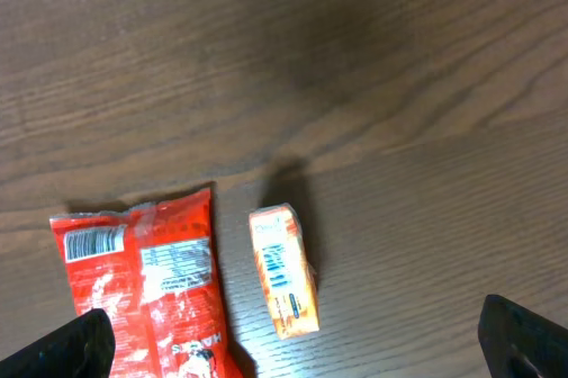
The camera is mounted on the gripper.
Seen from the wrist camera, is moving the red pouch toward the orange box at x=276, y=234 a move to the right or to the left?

right

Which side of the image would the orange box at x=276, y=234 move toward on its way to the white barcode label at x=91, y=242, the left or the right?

left

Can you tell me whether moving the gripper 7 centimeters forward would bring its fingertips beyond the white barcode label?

no

